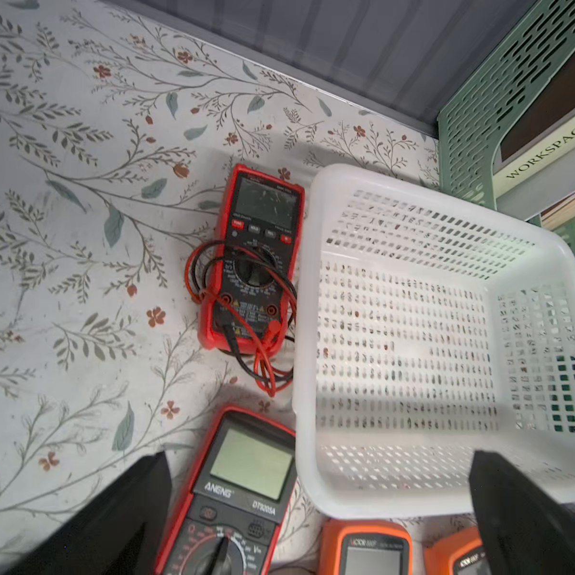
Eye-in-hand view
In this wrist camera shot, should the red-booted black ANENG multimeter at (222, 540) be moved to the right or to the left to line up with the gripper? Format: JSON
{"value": "right"}
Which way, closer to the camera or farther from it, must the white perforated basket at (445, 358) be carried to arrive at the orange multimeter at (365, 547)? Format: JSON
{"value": "closer"}
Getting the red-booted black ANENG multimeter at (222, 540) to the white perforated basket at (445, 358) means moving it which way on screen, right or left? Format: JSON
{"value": "right"}
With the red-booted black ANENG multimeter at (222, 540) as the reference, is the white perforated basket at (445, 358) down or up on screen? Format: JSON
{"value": "up"}
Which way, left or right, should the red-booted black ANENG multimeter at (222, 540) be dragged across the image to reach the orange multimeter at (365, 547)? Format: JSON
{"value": "right"}
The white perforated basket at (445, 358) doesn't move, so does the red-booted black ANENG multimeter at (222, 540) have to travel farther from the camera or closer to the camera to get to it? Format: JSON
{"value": "farther"}
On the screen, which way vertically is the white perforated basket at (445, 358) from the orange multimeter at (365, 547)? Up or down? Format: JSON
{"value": "up"}
